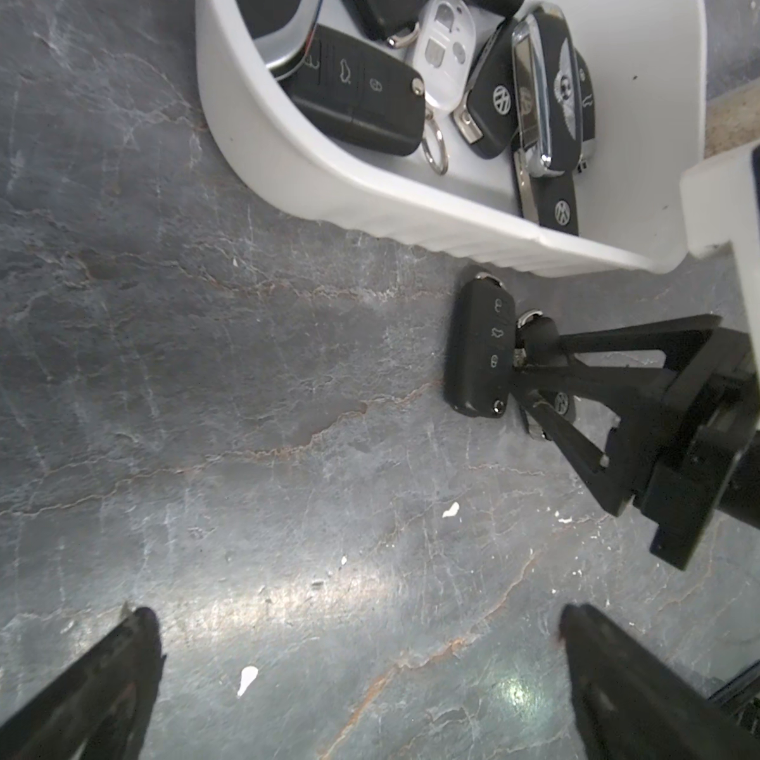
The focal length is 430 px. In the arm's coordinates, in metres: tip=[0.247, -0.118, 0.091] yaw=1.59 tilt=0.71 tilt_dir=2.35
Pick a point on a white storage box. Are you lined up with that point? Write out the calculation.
White storage box: pixel (641, 40)
Going straight down, the gripper lands at: (247, 519)
Offset right in the picture ≈ 0.203 m
Offset up in the picture ≈ 0.223 m
Picture right, in the arm's axes = (cos(yaw), sin(yaw)) = (cos(1.59), sin(1.59)) = (-0.019, 1.000)
Picture up, in the arm's axes = (-sin(yaw), cos(yaw)) = (-1.000, -0.019)
Move = offset right * picture right + offset up * picture up = 0.203 * (-0.019, 1.000) + 0.223 * (-1.000, -0.019) = (-0.227, 0.199) m
Target = tip + move = (0.247, -0.118) + (-0.227, 0.199) = (0.020, 0.081) m
Length of the move = sqrt((-0.227)^2 + 0.199^2) = 0.302 m
Lined up (within 0.02 m)? 0.302 >= 0.02, so no
